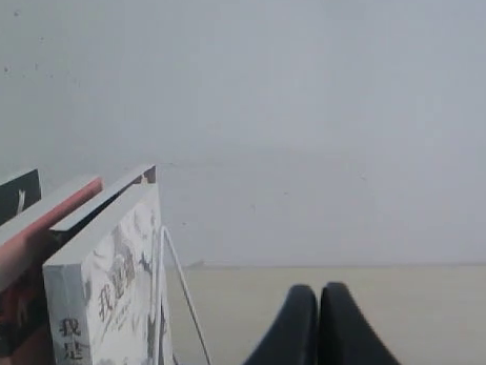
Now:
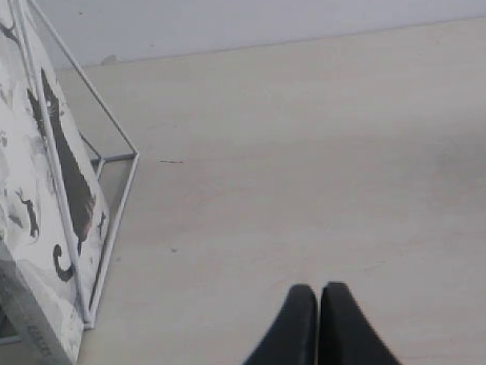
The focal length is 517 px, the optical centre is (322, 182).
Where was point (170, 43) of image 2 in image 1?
[255, 256]
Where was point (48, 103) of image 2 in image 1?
[160, 325]
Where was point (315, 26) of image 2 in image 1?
[386, 255]
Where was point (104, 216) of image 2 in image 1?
out of view
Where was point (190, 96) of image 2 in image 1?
[267, 310]
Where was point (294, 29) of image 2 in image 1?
[367, 256]
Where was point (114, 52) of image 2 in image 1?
[204, 259]
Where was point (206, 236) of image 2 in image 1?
out of view
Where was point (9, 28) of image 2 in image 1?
[148, 263]
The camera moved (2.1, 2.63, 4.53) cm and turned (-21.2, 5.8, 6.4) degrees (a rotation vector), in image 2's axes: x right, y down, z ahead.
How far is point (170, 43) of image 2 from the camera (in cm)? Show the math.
Same point in image 1: (255, 256)
Lens distortion: small
With the camera's turn undone = (255, 256) rotated by (21.2, -5.8, -6.4) degrees = (197, 72)
Shift in y = 72 − 43 = 29 px
Pixels from centre = 72 − 182 = -110 px
Depth = (focal length × move down − pixels from centre × move ahead) / shift = (517 × 2.63 − (-110) × 4.53) / 29 = (1359.71 − (-498.3)) / 29 = 1858.01 / 29 = 64.1 cm
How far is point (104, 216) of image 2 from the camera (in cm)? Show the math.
Same point in image 1: out of view, so can't triangulate
Estimated depth ≈ 40.3 cm
